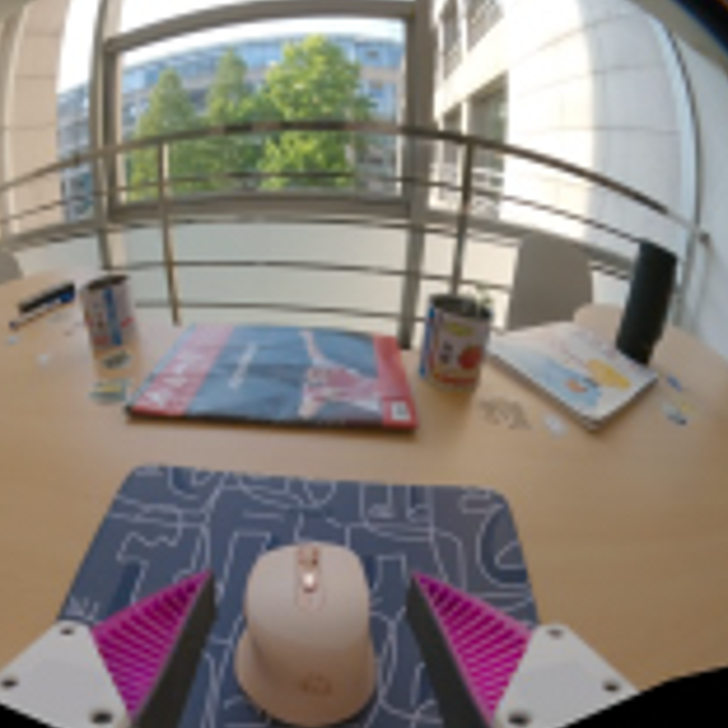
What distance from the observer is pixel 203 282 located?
6.140 feet

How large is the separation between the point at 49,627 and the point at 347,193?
182.0cm

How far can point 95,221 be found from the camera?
172.4cm

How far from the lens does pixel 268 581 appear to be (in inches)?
6.89

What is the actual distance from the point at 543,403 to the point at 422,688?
349 mm

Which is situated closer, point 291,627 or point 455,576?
point 291,627

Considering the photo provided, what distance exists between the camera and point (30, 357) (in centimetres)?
45.0

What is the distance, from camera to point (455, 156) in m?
1.583

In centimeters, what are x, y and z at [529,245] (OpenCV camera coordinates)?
(57.8, -42.5, 129.2)

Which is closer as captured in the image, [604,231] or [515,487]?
[515,487]

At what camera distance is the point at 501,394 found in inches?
17.59

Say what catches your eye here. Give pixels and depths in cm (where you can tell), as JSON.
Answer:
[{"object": "can", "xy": [105, 315], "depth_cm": 45.7}, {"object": "pale mouse", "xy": [310, 632], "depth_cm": 15.2}, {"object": "tall window", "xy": [268, 95]}, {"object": "open laptop", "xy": [590, 357], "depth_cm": 56.0}, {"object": "darker cup", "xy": [459, 338], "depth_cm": 41.7}]

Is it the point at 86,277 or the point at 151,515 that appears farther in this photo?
the point at 86,277

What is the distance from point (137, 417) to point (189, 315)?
1.757 m

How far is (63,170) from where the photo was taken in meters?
1.567

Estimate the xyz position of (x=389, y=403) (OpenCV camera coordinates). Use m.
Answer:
(0.025, 0.038, 0.398)

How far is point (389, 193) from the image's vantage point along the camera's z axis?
5.626 ft

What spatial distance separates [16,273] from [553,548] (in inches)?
69.39
